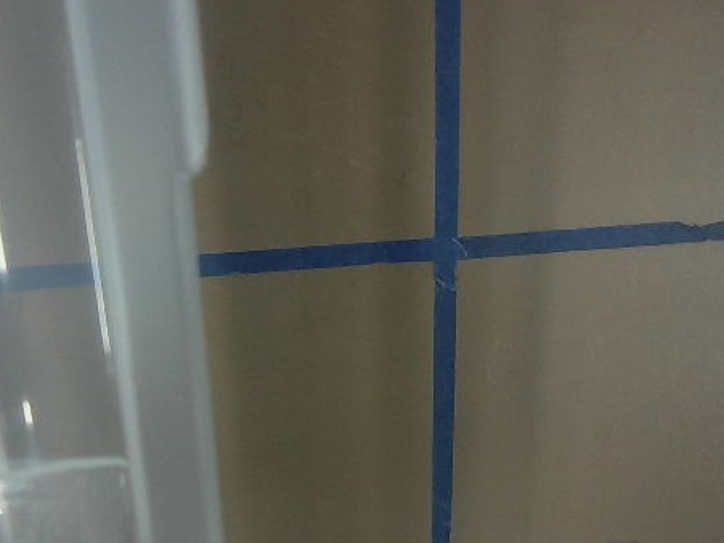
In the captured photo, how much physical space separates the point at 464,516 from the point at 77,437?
0.619ft

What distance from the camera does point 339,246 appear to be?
1.036ft

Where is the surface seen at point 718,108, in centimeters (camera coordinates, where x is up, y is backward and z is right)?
(6.7, -31.9, 14.7)

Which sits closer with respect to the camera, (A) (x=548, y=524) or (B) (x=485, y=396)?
(B) (x=485, y=396)

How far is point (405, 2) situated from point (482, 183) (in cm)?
7.9

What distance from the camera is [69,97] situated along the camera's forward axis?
28.2 centimetres

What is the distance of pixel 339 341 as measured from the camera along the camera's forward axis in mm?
329

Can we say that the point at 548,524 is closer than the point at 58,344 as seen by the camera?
No

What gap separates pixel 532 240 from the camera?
0.327 metres

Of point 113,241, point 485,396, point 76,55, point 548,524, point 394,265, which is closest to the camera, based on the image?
point 76,55

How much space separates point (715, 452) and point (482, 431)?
0.120 m

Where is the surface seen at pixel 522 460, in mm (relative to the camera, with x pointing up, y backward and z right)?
(-91, -362, 77)

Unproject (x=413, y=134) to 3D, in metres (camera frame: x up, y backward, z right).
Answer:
(0.055, -0.305, 0.021)

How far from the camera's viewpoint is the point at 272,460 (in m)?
0.344

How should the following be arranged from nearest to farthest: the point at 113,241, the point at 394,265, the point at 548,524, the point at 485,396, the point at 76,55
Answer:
1. the point at 76,55
2. the point at 113,241
3. the point at 394,265
4. the point at 485,396
5. the point at 548,524

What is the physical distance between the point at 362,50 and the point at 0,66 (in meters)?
0.137

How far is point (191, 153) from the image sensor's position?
0.295m

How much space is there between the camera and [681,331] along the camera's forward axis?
13.82 inches

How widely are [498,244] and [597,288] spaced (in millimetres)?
52

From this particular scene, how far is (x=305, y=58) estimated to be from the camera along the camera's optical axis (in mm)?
290

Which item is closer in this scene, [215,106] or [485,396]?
[215,106]

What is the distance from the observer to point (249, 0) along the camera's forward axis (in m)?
0.281
